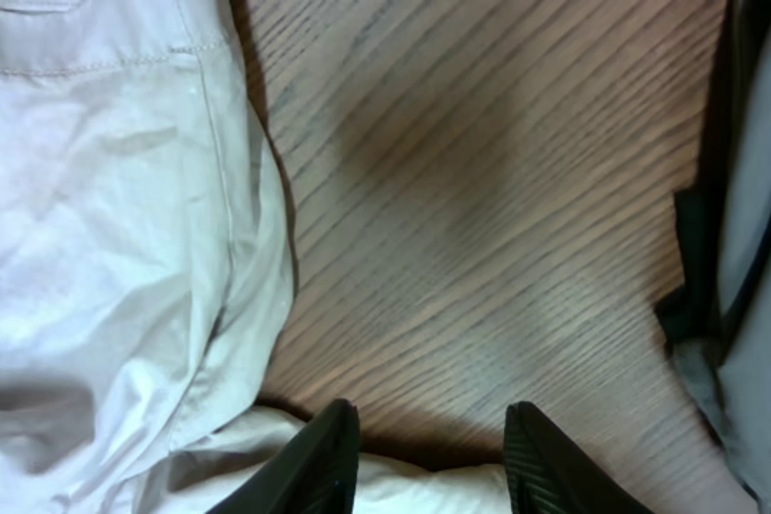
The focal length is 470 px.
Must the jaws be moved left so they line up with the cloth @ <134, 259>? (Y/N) Y
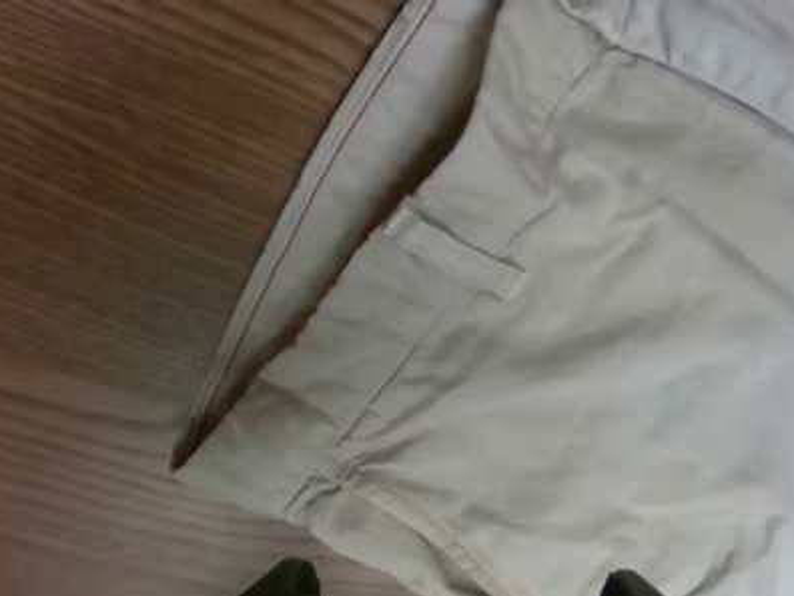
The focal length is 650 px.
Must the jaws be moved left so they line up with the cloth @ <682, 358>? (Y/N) N
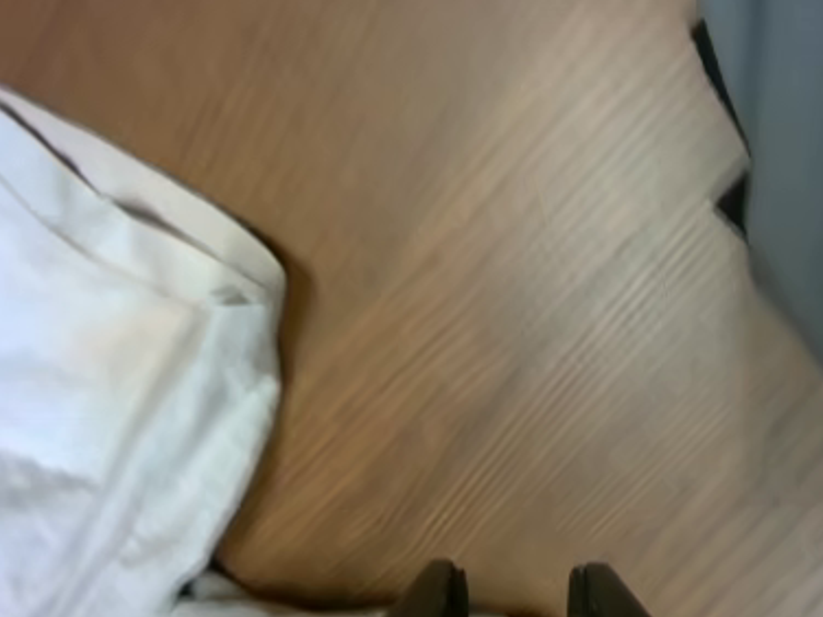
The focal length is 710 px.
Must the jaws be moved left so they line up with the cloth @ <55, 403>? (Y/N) Y
